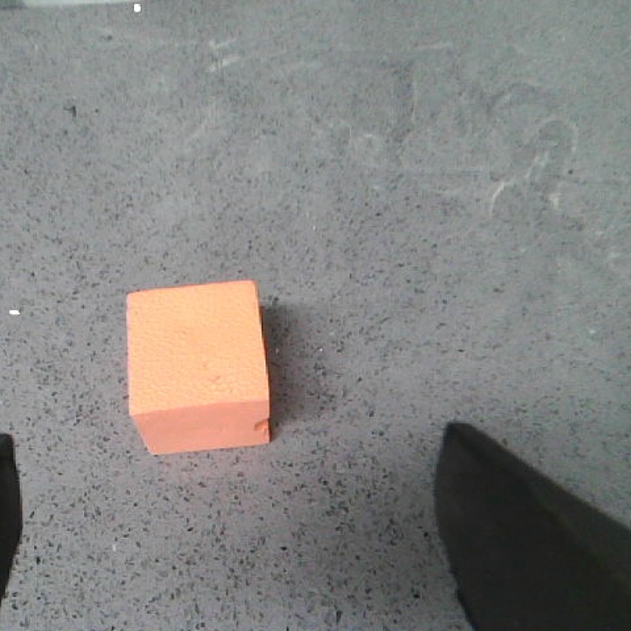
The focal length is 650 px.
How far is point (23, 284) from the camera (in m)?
0.38
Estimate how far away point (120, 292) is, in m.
0.37
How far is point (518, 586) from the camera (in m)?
0.09
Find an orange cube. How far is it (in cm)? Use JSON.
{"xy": [196, 347], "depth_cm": 28.4}
